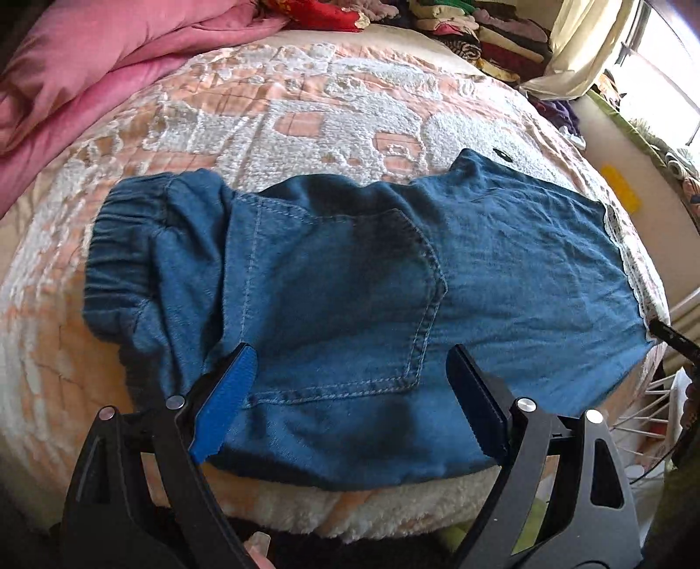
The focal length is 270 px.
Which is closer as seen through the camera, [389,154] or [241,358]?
[241,358]

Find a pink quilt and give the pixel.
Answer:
(88, 57)

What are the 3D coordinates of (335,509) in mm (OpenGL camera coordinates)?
(-7, -123, -105)

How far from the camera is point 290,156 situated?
19.3 cm

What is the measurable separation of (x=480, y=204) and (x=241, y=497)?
24.0cm

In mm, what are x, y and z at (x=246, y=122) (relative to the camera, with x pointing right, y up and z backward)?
(-97, 148, -211)

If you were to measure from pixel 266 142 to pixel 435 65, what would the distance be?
53.9 centimetres

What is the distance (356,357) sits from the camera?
11.8 centimetres

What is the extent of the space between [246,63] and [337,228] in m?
0.387

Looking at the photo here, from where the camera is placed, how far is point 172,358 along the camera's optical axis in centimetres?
8.9

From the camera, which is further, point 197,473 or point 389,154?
point 389,154

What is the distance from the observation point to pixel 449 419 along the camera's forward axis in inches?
4.35

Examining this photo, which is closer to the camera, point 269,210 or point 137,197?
point 137,197

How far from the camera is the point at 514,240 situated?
171mm

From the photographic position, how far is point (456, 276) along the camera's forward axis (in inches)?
5.74

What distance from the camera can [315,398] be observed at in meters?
0.107

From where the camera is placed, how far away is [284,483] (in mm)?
104

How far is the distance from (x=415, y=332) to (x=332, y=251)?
5.8 cm
